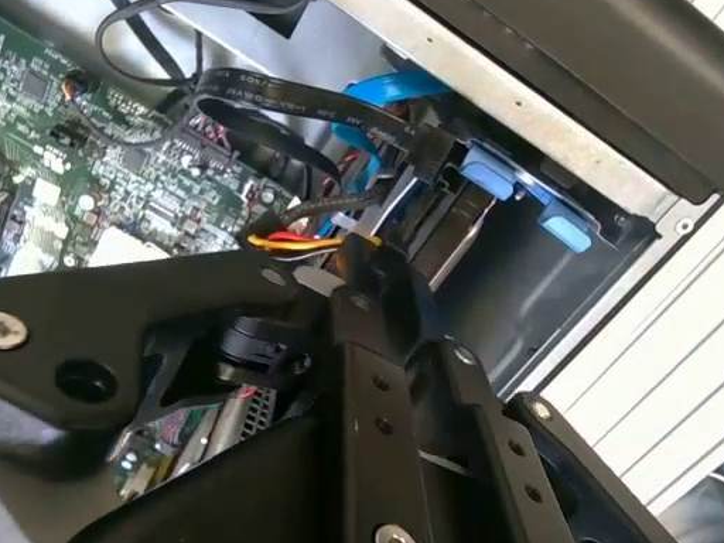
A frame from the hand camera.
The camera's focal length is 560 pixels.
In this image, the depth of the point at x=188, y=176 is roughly 31.2 cm.
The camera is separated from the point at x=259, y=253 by 11.3 cm.
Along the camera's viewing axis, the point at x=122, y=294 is 8.4 cm out.
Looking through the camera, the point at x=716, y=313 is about 37.4 cm away.
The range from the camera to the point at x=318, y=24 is 20.5 cm.
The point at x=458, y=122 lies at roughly 16.8 cm from the camera.
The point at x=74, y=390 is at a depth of 6.8 cm.
